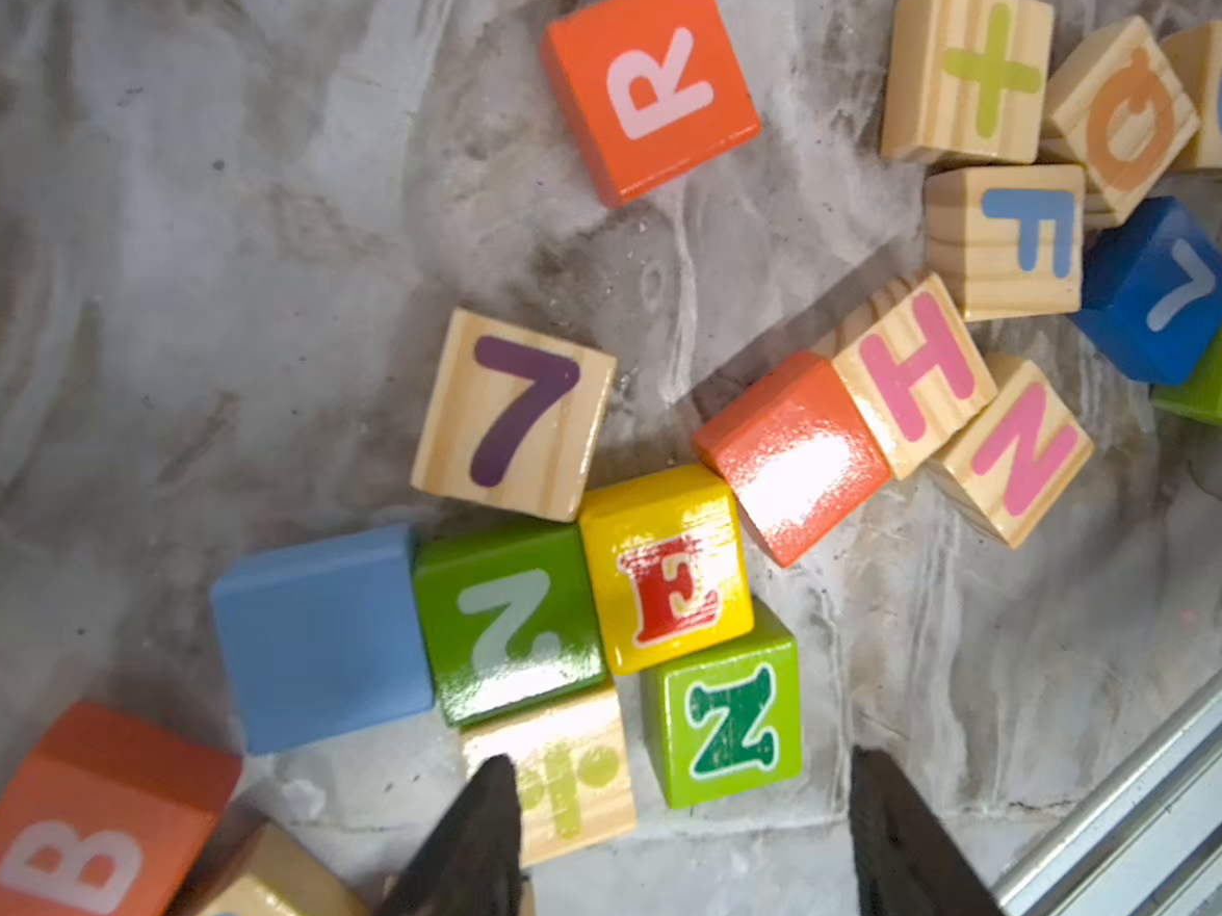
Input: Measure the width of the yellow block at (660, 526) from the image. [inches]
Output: ~1.1 inches
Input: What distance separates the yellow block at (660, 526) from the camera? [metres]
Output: ~0.128 metres
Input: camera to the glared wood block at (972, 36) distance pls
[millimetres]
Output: ~139 millimetres
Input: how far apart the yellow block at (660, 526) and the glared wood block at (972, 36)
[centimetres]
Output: ~10.8 centimetres
